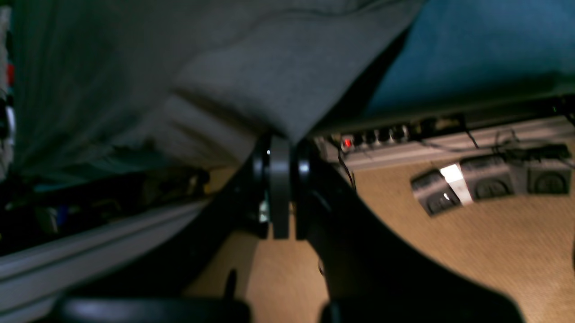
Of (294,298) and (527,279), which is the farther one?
(294,298)

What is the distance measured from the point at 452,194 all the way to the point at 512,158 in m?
0.171

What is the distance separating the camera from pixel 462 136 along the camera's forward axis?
658 mm

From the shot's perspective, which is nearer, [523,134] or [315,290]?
[523,134]

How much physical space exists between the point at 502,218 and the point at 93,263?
925 millimetres

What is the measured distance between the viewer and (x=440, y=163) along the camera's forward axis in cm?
74.1

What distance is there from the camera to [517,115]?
597mm

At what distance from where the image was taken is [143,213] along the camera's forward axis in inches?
14.38

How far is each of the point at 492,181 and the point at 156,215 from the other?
2.660 feet

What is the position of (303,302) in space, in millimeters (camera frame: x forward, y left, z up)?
(1105, -73, -632)

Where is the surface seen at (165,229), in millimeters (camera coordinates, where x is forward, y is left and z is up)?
(368, 183, -101)

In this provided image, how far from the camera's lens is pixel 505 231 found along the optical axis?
2.260ft

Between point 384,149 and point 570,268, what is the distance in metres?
0.556

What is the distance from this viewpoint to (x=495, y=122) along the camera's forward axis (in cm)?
62.0

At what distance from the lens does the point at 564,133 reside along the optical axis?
0.554 m

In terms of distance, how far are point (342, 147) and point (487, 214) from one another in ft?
1.507

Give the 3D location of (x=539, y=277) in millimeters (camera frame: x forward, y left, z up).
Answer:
(659, -689, -315)

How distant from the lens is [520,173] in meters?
0.625

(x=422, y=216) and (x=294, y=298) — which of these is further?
(x=294, y=298)

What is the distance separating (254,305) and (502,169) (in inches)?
46.66

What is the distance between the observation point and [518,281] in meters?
0.685
